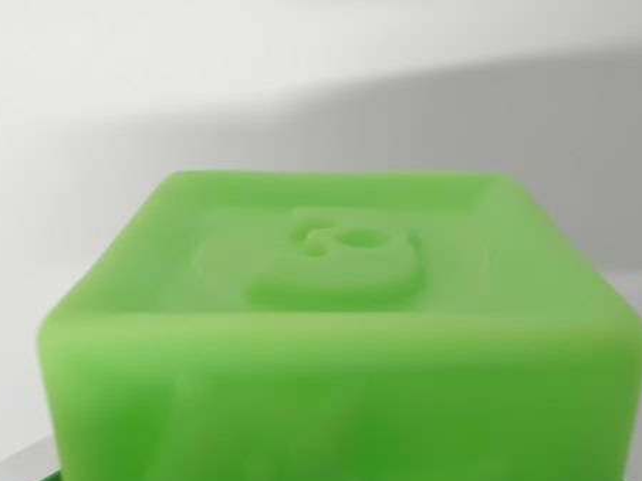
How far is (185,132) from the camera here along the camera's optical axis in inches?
7.32

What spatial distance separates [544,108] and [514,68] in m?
0.013

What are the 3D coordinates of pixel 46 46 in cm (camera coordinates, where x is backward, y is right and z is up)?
(-18.0, -6.8, 4.8)

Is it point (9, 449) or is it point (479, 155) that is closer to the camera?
point (479, 155)

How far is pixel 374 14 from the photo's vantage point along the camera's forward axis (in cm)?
17.4

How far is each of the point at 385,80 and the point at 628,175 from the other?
68mm

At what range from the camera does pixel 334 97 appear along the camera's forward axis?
181 mm

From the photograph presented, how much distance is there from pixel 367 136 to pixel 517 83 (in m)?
0.040

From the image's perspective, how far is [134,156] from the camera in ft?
0.619

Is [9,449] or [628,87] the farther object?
[9,449]

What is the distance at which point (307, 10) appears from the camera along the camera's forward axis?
0.175 metres

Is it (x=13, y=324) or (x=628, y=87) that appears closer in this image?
(x=628, y=87)

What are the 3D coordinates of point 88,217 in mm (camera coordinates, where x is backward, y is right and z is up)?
(-195, -62, 6)

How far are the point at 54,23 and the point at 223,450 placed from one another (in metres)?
0.138

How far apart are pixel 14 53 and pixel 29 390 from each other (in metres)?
0.095

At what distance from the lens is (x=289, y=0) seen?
0.571 ft

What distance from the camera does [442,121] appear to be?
0.182 meters

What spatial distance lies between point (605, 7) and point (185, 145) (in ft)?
0.363

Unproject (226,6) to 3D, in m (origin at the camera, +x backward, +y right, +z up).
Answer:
(-0.175, -0.023, 0.057)

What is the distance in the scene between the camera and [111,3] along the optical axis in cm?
17.6

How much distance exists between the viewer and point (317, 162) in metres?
0.187
